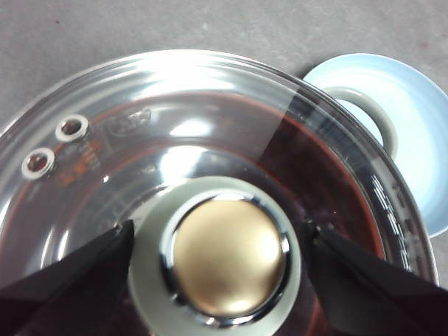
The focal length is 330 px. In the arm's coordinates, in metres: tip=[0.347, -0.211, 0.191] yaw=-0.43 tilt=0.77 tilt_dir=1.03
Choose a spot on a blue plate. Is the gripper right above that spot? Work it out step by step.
Blue plate: at (404, 107)
Going straight down, the gripper lands at: (217, 229)
Gap right in the picture ≈ 0.242 m
Gap up in the picture ≈ 0.187 m
Picture right, in the arm's axes = (cos(yaw), sin(yaw)) = (cos(-0.43), sin(-0.43)) = (0.909, -0.417)
Picture up, in the arm's axes = (-sin(yaw), cos(yaw)) = (0.417, 0.909)
Move = gap right · picture right + gap up · picture up = 0.242 · (0.909, -0.417) + 0.187 · (0.417, 0.909) = (0.298, 0.069) m
Goal = tip + move = (0.347, -0.211) + (0.298, 0.069) = (0.645, -0.142) m
Length of the move = √(0.298² + 0.069²) = 0.306 m
Lined up (within 0.02 m)? 0.306 ≥ 0.02, so no
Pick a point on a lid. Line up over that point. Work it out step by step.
Lid: at (150, 135)
Going straight down, the gripper lands at: (217, 229)
Gap right in the picture ≈ -0.037 m
Gap up in the picture ≈ 0.074 m
Picture right, in the arm's axes = (cos(yaw), sin(yaw)) = (cos(-0.43), sin(-0.43)) = (0.909, -0.417)
Picture up, in the arm's axes = (-sin(yaw), cos(yaw)) = (0.417, 0.909)
Move = gap right · picture right + gap up · picture up = -0.037 · (0.909, -0.417) + 0.074 · (0.417, 0.909) = (-0.003, 0.083) m
Goal = tip + move = (0.347, -0.211) + (-0.003, 0.083) = (0.344, -0.128) m
Length of the move = √((-0.003)² + 0.083²) = 0.083 m
Lined up to begin with (within 0.02 m)? 0.083 ≥ 0.02, so no
